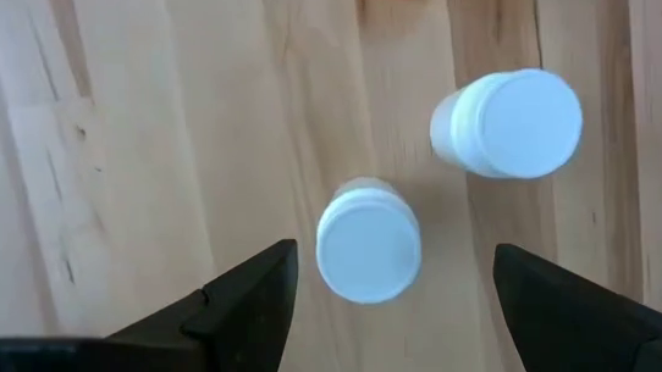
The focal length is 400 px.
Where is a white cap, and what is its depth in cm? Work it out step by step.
Position in the image: (368, 250)
Endpoints: (318, 240), (419, 240)
Size in the image = 419 - 318 = 101 px
Physical size ~ 3.4 cm
Distance = focal length * physical size / size in the image = 400 * 3.4 / 101 = 13.5 cm
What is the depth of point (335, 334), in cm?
20.9
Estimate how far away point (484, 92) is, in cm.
12.7
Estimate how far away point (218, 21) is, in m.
0.190
